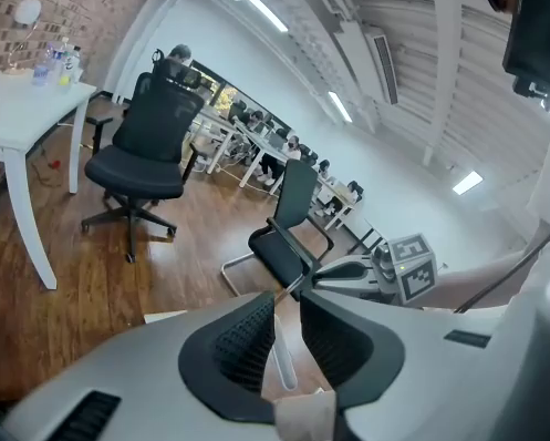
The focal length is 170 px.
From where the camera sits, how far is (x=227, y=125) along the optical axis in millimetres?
1894

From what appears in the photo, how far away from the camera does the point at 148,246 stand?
100.0 centimetres

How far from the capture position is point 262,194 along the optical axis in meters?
2.926

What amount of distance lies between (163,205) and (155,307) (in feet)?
2.917

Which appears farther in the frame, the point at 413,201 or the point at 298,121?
the point at 298,121

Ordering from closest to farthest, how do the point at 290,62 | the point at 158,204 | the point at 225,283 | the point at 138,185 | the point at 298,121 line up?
the point at 138,185 < the point at 225,283 < the point at 158,204 < the point at 290,62 < the point at 298,121

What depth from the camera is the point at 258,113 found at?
286.0 centimetres

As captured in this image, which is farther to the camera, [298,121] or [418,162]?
[298,121]

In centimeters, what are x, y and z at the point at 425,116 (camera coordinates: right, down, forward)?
(282.6, -189.4, 209.7)

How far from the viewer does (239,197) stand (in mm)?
2304

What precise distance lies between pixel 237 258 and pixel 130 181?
0.973 metres

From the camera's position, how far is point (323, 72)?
3.220m

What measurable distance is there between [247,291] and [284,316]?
0.370m

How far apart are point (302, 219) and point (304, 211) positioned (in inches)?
2.89

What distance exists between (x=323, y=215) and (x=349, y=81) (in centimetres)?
326.3

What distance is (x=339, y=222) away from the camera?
418.7 centimetres

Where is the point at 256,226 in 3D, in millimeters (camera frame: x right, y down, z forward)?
(-229, 74, 2022)

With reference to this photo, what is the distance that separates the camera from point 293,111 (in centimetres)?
427.6

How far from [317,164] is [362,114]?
1887mm

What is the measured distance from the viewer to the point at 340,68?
8.489ft

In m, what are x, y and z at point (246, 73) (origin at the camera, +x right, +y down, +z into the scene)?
(-0.701, -3.298, 2.960)

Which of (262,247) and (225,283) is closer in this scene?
(262,247)

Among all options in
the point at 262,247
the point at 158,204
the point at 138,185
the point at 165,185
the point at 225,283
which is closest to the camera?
the point at 138,185
